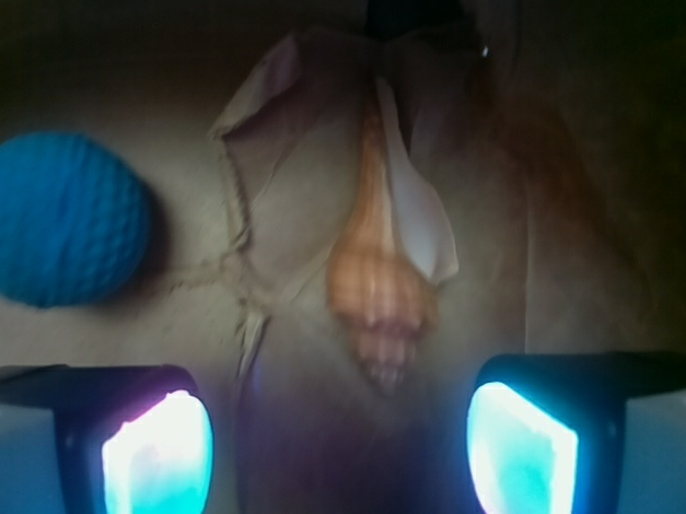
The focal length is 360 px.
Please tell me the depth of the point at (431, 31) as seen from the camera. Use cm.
10.2 cm

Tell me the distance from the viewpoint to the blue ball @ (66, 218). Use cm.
6.8 cm

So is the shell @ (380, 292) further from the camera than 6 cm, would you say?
Yes

